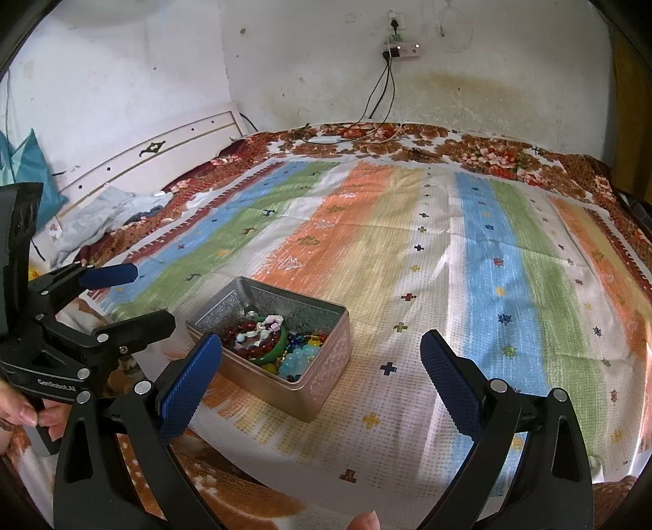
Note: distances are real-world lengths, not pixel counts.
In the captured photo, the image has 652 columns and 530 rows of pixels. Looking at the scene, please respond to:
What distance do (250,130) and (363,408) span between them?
1.52 meters

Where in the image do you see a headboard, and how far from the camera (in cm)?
(163, 159), 88.0 cm

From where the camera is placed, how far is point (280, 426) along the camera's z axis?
192 mm

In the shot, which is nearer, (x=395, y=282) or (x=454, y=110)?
(x=395, y=282)

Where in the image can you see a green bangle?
(272, 354)

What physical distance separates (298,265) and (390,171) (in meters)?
0.47

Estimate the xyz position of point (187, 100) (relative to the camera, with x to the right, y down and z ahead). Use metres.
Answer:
(-0.703, -0.848, 0.928)

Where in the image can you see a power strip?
[401, 51]

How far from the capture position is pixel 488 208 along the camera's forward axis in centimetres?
48.3

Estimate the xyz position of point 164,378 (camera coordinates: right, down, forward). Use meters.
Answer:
(-0.057, 0.039, 0.069)

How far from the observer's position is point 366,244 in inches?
16.59

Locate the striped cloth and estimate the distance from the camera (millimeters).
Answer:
[448, 264], 353 millimeters

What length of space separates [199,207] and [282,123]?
83.7cm

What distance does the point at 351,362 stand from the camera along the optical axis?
9.71 inches

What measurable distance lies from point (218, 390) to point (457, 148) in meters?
1.04

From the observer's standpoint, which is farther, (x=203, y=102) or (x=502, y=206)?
(x=203, y=102)

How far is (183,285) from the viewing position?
0.37 m

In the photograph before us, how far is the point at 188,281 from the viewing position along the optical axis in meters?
0.38

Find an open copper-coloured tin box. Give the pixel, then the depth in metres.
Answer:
[326, 366], 0.193 metres

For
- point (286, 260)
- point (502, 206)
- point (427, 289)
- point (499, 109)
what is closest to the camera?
point (427, 289)

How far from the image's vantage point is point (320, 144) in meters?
1.00

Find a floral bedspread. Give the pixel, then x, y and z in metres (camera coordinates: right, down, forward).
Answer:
(488, 155), at (0.628, -0.429, 0.746)

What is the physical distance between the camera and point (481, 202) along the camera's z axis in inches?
19.90
